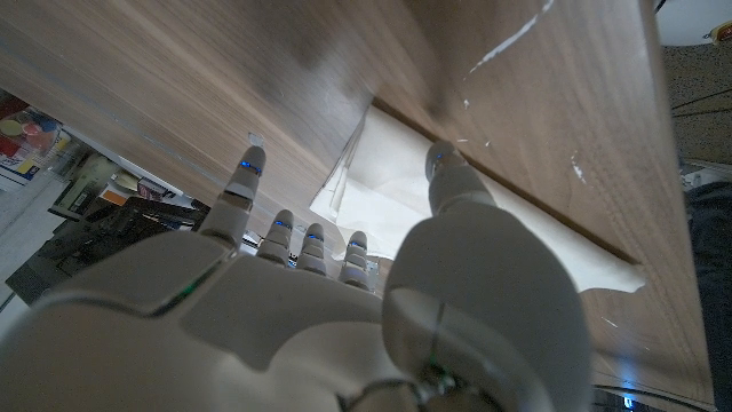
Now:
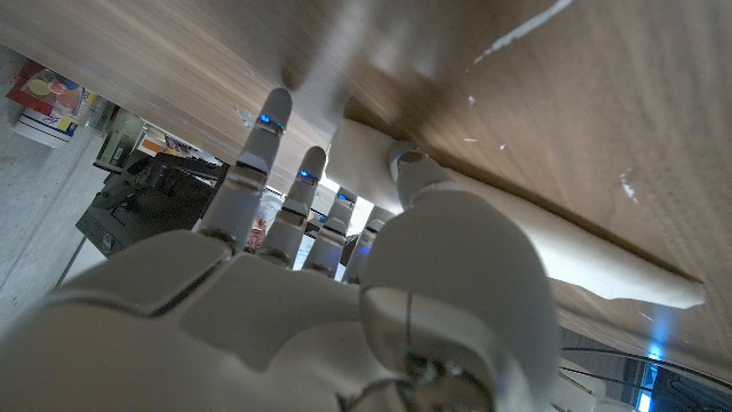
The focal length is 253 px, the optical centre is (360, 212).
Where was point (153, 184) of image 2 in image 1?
[120, 229]
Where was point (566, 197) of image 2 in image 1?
[535, 187]
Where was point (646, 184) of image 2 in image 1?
[588, 163]
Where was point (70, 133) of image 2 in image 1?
[29, 176]
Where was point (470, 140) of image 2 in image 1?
[462, 140]
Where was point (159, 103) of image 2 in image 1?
[159, 137]
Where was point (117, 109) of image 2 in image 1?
[88, 154]
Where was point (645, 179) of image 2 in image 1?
[587, 158]
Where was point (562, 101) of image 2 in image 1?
[528, 98]
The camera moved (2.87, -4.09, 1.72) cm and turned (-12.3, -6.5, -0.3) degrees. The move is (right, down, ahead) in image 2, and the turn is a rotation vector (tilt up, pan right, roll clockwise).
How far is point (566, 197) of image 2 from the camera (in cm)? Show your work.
In image 1: (535, 187)
Lens distortion: small
Corrected for the turn = (535, 187) rotated by (12.3, 6.5, 0.3) degrees = (592, 126)
Shift in y = 126 - 197 = -71 px
Pixels from centre = 126 - 212 = -86 px
Depth = (focal length * move down - pixels from centre * move ahead) / shift = (253 * (-4.09) - (-86) * 1.72) / (-71) = (-1034.77 - (-147.92)) / (-71) = -886.85 / (-71) = 12.5 cm
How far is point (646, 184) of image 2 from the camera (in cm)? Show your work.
In image 1: (588, 163)
Lens distortion: small
Corrected for the turn = (588, 163) rotated by (12.3, 6.5, 0.3) degrees = (667, 94)
Shift in y = 94 - 184 = -90 px
Pixels from centre = 94 - 212 = -118 px
Depth = (focal length * move down - pixels from centre * move ahead) / shift = (253 * (-4.09) - (-118) * 1.72) / (-90) = (-1034.77 - (-202.96)) / (-90) = -831.81 / (-90) = 9.2 cm
